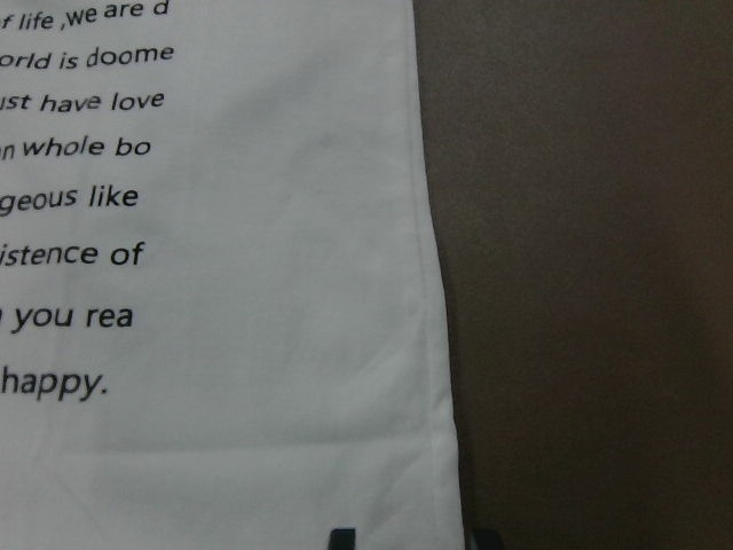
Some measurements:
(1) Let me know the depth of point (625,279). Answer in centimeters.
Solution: About 18.0 centimeters.
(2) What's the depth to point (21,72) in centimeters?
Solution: About 22.0 centimeters.
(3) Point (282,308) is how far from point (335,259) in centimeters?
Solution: About 2.5 centimeters.
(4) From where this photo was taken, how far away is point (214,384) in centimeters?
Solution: About 17.2 centimeters.
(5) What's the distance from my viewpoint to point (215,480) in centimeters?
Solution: About 16.2 centimeters.
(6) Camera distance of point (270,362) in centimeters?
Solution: About 17.4 centimeters.
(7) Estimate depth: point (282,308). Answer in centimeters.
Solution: About 18.0 centimeters.
